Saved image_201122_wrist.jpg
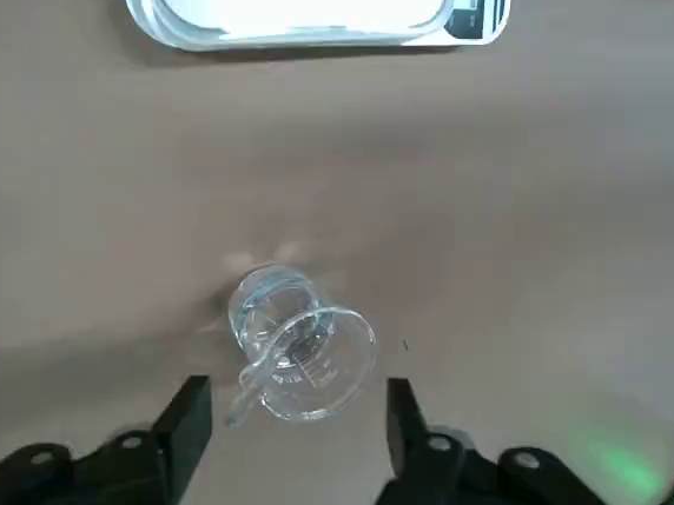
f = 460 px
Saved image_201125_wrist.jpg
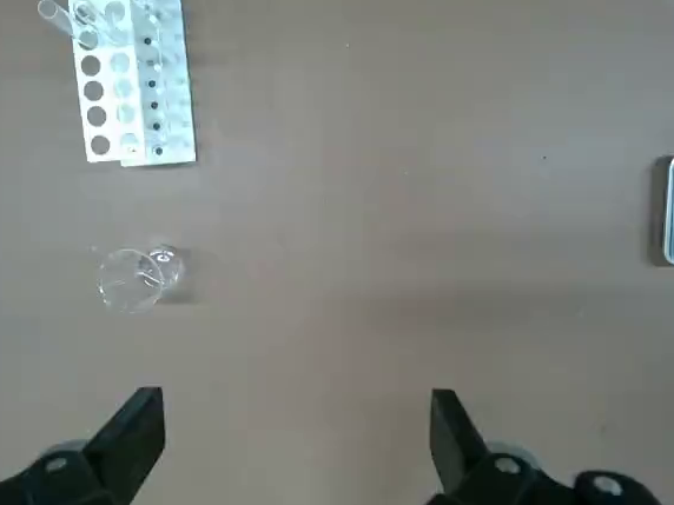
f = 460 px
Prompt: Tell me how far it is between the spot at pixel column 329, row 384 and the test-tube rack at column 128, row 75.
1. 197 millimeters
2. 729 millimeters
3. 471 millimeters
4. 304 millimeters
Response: 3.

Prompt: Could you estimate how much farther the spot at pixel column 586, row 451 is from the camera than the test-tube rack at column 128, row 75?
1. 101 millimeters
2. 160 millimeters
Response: 2.

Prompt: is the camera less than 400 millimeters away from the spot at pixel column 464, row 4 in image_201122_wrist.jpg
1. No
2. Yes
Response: 2.

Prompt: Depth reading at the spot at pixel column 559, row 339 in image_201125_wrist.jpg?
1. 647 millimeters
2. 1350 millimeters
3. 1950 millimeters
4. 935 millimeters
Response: 1.

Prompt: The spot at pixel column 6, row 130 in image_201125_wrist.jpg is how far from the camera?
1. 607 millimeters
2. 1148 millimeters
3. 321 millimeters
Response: 1.

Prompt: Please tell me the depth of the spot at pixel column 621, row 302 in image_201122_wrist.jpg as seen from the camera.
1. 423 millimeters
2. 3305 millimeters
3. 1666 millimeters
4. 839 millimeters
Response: 1.

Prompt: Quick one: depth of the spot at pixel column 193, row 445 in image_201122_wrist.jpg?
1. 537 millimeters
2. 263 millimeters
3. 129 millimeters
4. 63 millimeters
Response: 3.

